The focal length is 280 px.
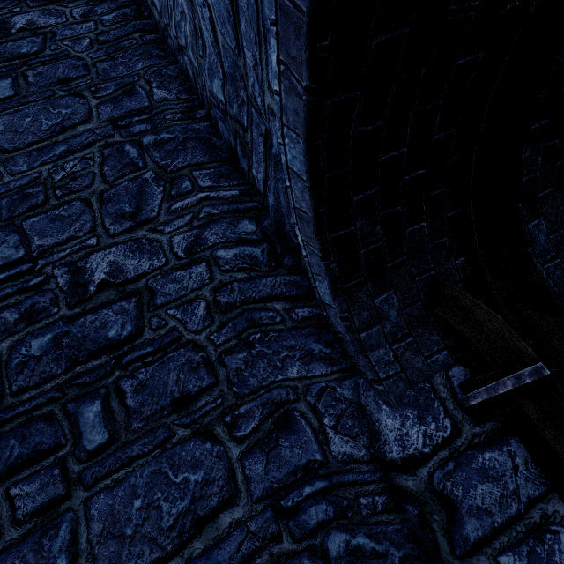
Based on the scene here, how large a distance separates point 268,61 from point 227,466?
2.33 metres

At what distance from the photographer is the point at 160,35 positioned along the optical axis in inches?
127

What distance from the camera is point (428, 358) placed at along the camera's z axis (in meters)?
1.84

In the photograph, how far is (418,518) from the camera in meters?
1.64

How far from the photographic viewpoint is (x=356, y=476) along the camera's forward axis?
1781mm

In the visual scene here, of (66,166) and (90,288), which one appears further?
(66,166)

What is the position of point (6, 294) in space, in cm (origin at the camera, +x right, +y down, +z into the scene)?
(-208, 10, 213)

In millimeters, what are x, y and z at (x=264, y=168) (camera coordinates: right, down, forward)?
(-132, -867, 2160)

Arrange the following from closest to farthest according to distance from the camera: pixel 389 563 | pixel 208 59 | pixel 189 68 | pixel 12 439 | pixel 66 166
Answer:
pixel 389 563 → pixel 12 439 → pixel 208 59 → pixel 66 166 → pixel 189 68

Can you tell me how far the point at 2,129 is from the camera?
2713mm

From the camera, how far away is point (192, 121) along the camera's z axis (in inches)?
110

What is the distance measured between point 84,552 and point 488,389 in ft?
8.37

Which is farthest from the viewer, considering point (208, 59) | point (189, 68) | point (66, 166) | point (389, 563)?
point (189, 68)

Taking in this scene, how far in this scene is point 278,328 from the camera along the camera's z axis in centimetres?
210

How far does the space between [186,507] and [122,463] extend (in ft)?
1.58

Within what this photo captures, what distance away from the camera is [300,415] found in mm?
1904

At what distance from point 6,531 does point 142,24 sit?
15.7 ft

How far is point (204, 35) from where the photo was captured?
87.7 inches

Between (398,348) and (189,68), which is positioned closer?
(398,348)

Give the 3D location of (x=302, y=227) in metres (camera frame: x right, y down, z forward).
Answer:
(0.13, -0.33, 1.70)

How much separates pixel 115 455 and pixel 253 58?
8.26 ft

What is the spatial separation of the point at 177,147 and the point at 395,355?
8.58 feet

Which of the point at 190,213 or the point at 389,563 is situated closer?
the point at 389,563
